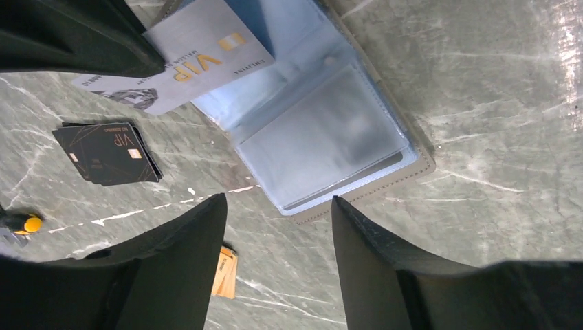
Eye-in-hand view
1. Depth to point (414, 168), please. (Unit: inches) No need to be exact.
7 in
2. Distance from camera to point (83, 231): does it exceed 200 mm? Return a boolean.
true
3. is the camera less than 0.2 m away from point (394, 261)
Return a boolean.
true
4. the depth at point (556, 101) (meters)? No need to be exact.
0.13 m
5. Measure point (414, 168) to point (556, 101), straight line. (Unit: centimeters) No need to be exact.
7 cm
